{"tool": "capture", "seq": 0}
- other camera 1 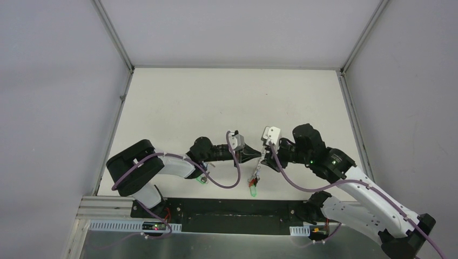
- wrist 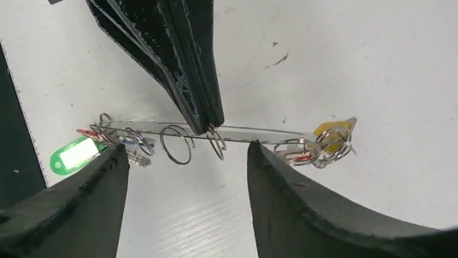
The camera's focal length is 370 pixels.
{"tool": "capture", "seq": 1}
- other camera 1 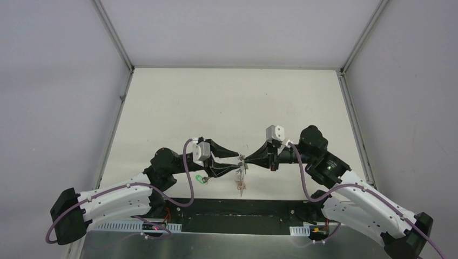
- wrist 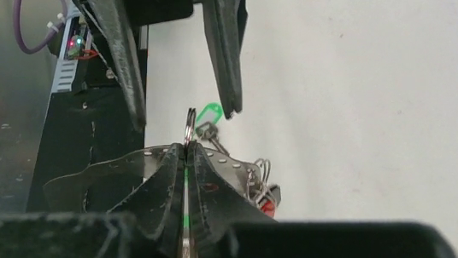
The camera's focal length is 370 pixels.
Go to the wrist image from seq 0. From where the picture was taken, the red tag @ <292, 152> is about 338 mm away.
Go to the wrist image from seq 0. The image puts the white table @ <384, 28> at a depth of 363 mm.
